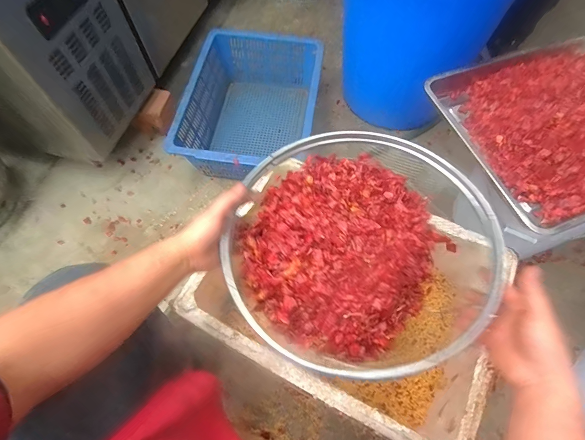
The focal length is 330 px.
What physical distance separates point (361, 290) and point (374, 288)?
0.018 metres

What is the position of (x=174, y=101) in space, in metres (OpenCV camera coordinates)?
(-0.416, -0.417, 1.171)

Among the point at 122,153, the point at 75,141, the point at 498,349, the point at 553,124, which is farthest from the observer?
the point at 122,153

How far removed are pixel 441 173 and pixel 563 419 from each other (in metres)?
0.352

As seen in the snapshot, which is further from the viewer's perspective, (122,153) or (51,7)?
(122,153)

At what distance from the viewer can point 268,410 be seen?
0.797m

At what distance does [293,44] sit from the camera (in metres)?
1.144

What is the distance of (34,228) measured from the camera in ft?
3.589

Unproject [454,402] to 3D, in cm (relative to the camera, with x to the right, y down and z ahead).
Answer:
(30.5, 34.3, 59.9)

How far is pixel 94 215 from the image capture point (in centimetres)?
111.2

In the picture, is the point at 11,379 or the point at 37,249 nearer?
the point at 11,379

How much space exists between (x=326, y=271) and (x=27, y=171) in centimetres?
126.0

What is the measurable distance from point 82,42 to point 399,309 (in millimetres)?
935

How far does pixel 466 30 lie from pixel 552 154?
46.7 cm

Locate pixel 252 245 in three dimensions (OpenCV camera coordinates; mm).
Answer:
(-60, 39, 496)

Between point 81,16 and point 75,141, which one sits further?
point 75,141

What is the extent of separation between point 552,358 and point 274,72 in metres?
1.192

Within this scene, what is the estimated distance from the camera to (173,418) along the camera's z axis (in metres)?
0.471

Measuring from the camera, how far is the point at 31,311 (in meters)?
0.352

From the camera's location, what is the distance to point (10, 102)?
947 millimetres

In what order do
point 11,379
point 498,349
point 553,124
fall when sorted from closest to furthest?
1. point 11,379
2. point 498,349
3. point 553,124

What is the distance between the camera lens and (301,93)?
4.122 ft

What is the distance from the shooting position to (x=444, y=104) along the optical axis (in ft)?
2.317
